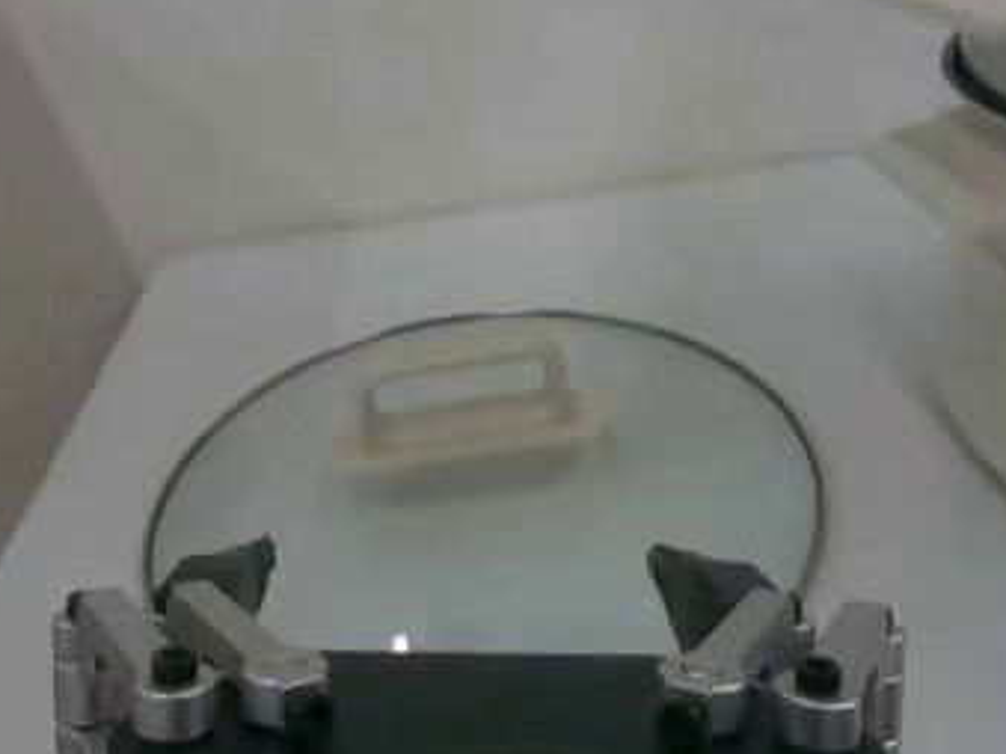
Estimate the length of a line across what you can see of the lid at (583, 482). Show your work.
Physical span ≈ 27.9 cm
Edge pixels: (170, 482), (817, 482)
Apparent span = 817 − 170 = 647 px
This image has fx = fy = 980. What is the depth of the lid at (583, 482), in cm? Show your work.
Depth = focal length × physical span / apparent span = 980 × 27.9 / 647 = 42.3 cm
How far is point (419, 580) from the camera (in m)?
0.37
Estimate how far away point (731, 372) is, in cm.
45.8
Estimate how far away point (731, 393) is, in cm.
44.5
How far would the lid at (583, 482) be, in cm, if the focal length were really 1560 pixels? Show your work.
Depth = focal length × physical span / apparent span = 1560 × 27.9 / 647 = 67.3 cm
